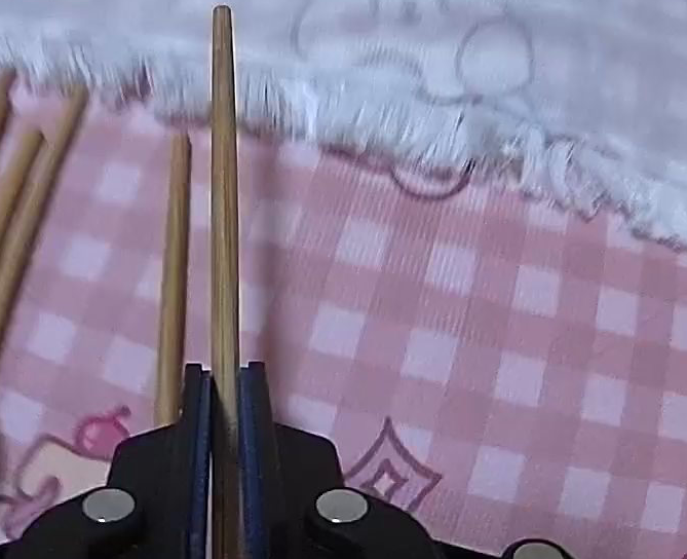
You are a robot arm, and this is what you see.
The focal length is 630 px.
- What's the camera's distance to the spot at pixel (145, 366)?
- 158 mm
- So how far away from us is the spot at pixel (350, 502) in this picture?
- 84 mm
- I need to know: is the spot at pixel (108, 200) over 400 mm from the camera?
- no
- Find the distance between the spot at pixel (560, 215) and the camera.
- 172 mm
